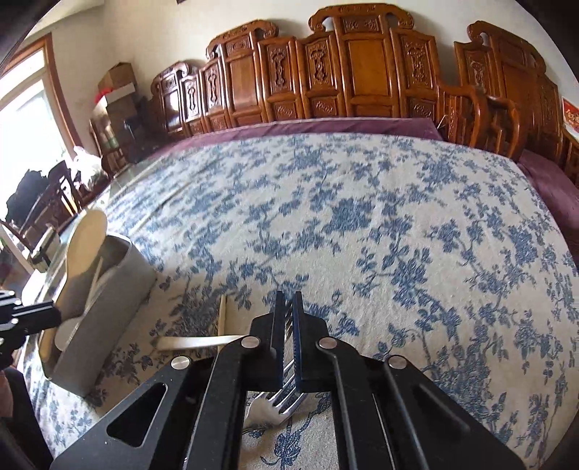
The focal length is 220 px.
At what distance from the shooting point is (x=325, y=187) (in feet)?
0.96

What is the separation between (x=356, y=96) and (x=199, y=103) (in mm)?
1037

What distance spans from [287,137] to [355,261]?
40.1 centimetres

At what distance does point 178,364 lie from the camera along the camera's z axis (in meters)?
0.06

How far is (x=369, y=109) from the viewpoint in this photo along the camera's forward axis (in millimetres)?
865

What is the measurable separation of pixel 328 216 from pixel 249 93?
3.926 feet

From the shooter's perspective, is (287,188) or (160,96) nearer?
(287,188)

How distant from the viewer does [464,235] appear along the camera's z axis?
0.19m

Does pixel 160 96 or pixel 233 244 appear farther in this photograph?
pixel 160 96

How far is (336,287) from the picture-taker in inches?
7.18

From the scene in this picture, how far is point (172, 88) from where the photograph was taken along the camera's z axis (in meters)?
1.22

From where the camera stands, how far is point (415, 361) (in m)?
0.12

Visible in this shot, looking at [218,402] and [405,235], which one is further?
[405,235]

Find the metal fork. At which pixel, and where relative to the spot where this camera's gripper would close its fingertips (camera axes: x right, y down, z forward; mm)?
[279,405], offset (-7, 72, -8)

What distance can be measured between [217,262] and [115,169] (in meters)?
1.80

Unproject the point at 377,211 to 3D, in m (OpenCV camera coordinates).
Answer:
(0.102, -0.038, 0.239)

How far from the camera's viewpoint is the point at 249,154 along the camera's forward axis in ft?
1.48

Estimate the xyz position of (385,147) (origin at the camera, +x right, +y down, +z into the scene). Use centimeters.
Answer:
(18.2, -18.0, 35.9)
